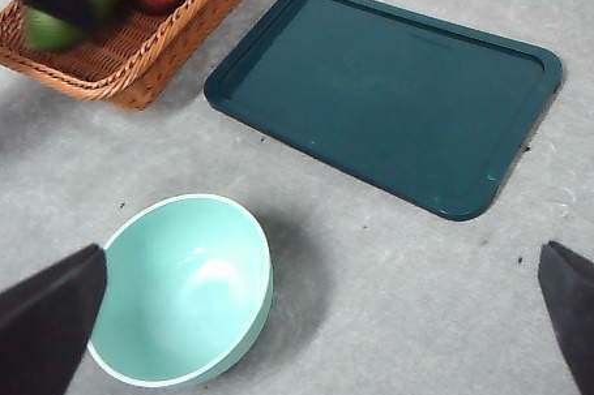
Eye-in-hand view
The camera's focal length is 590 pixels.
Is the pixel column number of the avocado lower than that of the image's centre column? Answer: yes
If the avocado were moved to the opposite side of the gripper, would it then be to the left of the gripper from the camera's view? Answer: no
